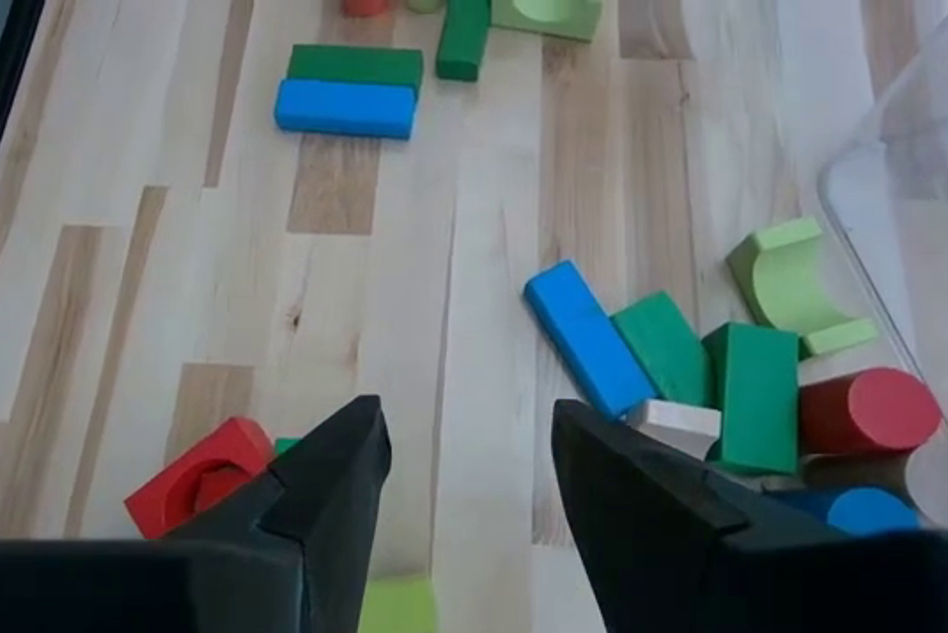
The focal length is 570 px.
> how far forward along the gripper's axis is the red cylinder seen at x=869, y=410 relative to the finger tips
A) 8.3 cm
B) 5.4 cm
A
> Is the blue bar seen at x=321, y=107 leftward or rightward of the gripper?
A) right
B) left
B
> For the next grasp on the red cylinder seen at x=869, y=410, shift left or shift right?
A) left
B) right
B
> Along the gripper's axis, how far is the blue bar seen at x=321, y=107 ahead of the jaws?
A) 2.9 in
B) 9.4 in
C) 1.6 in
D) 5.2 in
B
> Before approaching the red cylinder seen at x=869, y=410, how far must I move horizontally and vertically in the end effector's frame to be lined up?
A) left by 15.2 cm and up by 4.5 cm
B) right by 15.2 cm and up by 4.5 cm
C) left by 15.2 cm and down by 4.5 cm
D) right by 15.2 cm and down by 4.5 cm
D
